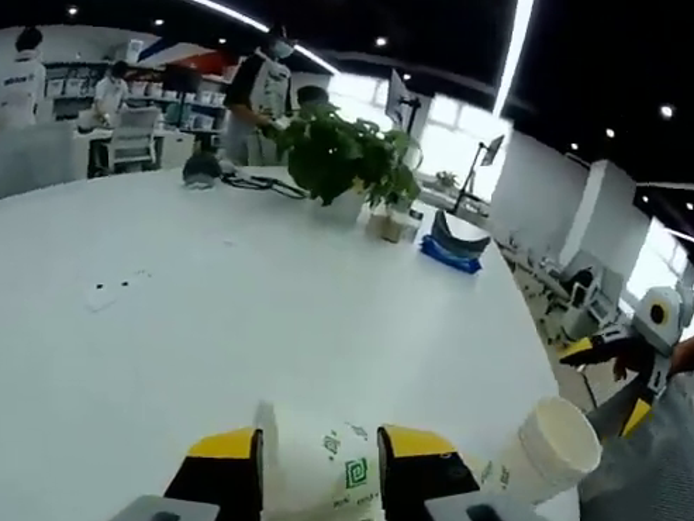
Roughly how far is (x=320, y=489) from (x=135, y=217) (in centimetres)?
55.7

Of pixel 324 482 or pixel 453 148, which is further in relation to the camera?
pixel 453 148

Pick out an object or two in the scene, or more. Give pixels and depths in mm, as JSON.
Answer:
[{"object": "paper cup", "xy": [332, 496], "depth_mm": 124}, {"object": "white tabletop", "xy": [72, 361], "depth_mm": 164}, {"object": "potted plant", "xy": [347, 158], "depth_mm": 637}]

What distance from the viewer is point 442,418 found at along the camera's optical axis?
26.1cm

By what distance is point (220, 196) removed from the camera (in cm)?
71.9

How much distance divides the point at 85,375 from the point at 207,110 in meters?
6.036

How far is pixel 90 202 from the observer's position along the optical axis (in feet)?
1.538

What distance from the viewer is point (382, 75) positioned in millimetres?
4933

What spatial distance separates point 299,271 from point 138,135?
2.695 m

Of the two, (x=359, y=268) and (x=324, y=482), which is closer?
(x=324, y=482)

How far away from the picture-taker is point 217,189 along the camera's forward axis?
76.7 centimetres

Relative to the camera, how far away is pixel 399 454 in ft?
0.263

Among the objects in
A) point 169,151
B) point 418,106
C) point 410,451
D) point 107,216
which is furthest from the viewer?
point 169,151

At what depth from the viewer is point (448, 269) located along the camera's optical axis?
0.729 m

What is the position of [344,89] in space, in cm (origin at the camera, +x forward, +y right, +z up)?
(531.7, 2.0, 346.0)

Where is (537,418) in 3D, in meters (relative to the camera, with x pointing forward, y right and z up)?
(0.149, 0.131, -0.100)

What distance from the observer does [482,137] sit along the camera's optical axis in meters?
4.726

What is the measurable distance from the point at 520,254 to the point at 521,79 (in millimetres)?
2693
